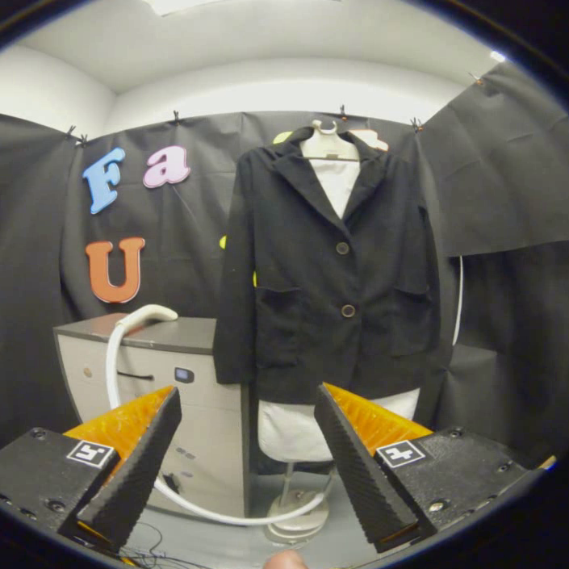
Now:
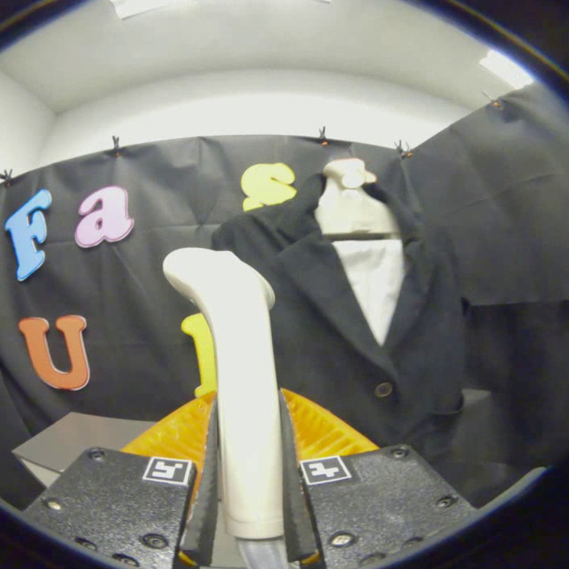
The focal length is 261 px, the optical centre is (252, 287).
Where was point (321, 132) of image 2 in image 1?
[341, 109]
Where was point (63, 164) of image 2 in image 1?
[133, 130]
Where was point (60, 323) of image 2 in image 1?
[122, 244]
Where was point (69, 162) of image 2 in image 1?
[137, 129]
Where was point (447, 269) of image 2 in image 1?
[399, 182]
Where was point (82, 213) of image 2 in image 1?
[150, 164]
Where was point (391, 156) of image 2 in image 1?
[405, 130]
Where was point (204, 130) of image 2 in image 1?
[246, 107]
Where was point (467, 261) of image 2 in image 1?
[464, 212]
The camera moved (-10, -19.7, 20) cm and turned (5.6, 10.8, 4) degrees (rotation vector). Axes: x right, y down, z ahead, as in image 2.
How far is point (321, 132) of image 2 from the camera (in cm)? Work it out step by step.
Match in image 1: (341, 109)
Lens distortion: too large to triangulate
Depth ≈ 86.1 cm
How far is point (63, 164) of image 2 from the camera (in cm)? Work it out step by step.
Match in image 1: (133, 130)
Lens distortion: too large to triangulate
Depth ≈ 64.4 cm
